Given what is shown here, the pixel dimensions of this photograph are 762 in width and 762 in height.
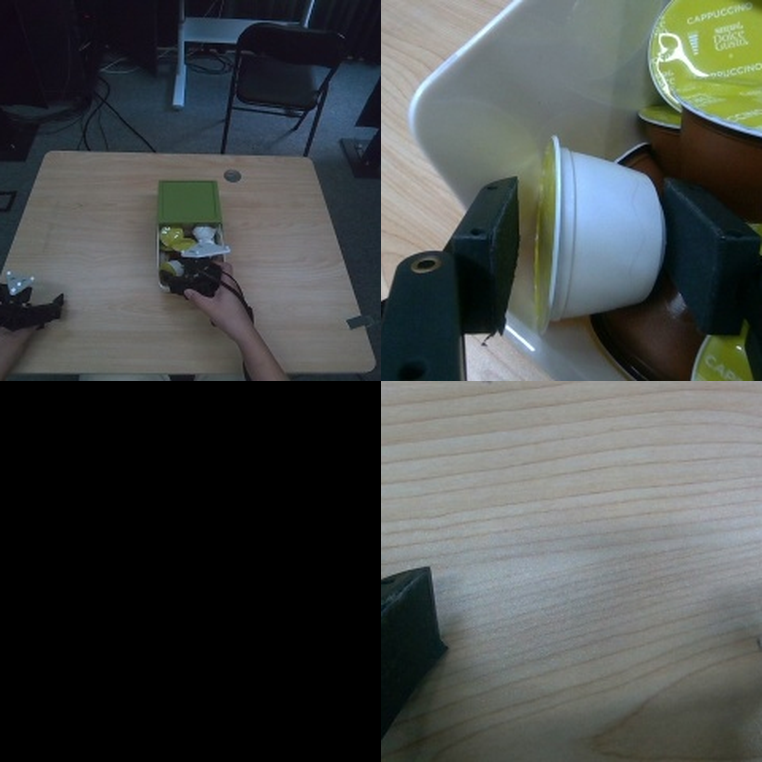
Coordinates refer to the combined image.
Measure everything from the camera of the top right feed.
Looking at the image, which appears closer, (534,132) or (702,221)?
(702,221)

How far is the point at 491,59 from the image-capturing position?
0.084 metres

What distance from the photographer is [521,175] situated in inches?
3.67

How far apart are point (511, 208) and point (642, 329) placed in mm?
43

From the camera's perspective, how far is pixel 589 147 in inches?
5.25

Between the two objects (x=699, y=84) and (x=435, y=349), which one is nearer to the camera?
(x=435, y=349)

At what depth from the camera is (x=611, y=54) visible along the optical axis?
0.121 meters

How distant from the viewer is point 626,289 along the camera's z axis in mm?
84

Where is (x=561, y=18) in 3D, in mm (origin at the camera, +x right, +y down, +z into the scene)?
(-3, -48, 96)

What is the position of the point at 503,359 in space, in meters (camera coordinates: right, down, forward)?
(-0.029, 0.072, 0.146)

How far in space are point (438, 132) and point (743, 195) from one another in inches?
2.85

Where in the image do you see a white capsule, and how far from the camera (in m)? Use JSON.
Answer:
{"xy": [601, 238], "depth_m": 0.080}

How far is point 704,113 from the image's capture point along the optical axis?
3.34 inches

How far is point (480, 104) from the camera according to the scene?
0.087 metres

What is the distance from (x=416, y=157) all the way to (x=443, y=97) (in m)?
0.159

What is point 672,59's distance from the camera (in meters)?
0.133

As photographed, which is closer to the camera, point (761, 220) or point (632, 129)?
point (761, 220)

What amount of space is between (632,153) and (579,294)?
2.06 inches

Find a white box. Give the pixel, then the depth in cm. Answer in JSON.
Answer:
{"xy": [537, 78], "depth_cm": 9.9}
